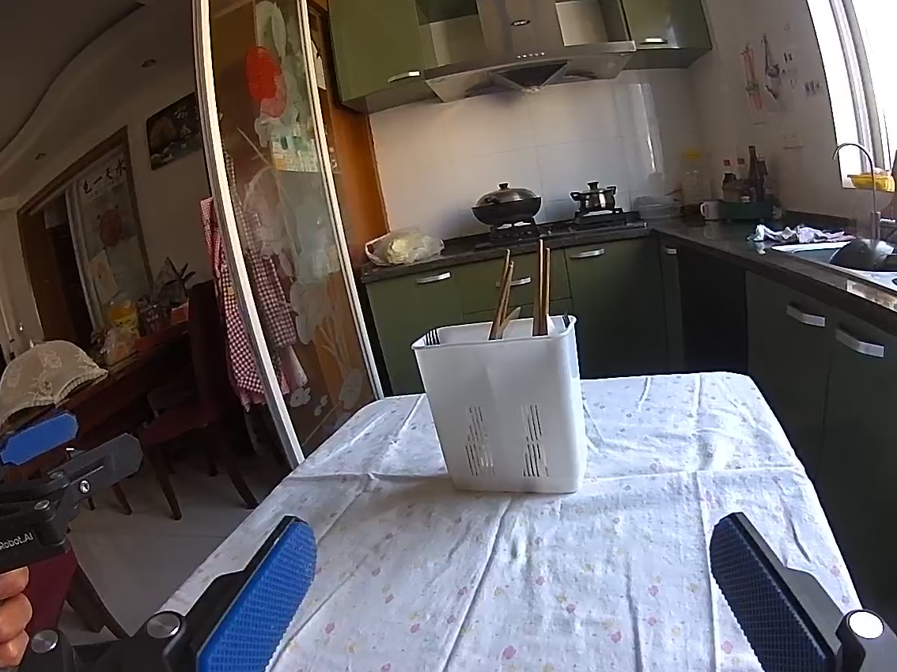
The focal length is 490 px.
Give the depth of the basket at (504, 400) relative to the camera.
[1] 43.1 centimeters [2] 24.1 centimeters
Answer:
1
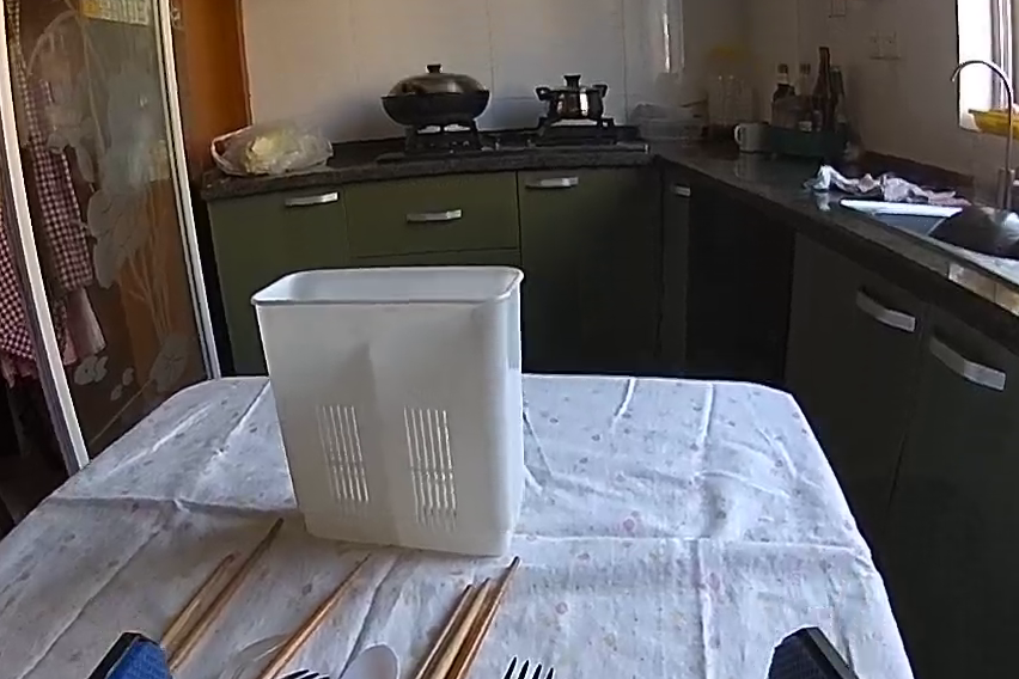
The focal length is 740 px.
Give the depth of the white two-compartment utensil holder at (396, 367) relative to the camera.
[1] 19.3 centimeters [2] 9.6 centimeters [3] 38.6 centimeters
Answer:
3
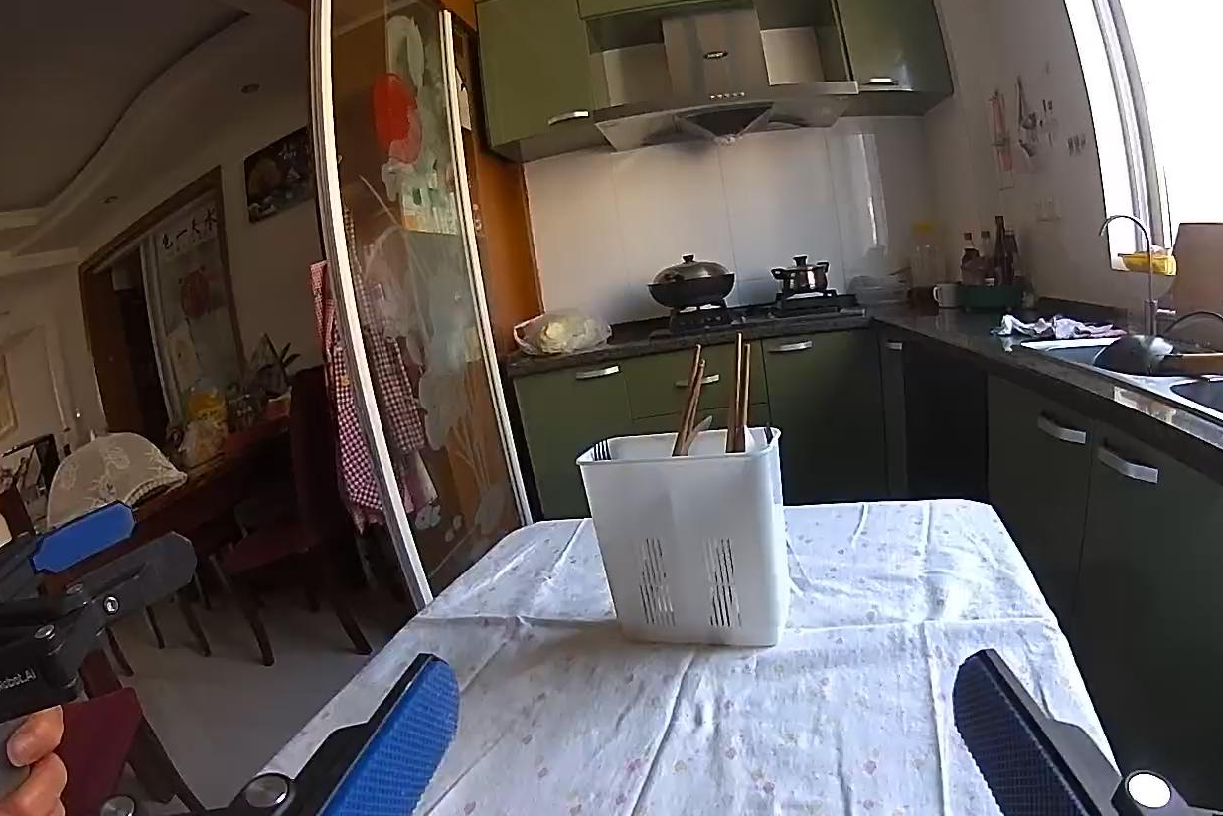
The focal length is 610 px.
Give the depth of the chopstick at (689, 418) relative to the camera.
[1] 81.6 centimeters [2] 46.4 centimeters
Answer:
2
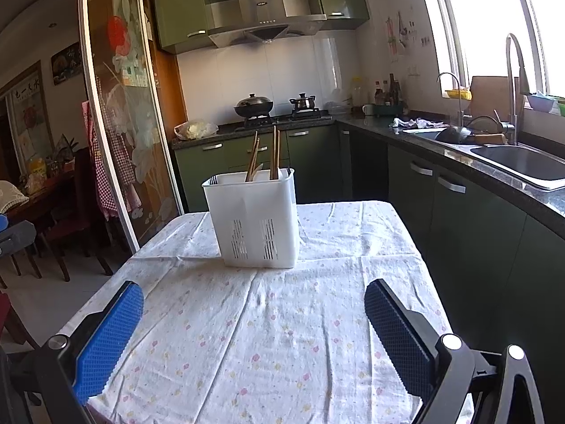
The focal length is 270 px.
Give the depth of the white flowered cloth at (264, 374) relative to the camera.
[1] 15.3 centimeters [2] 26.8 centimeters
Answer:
2
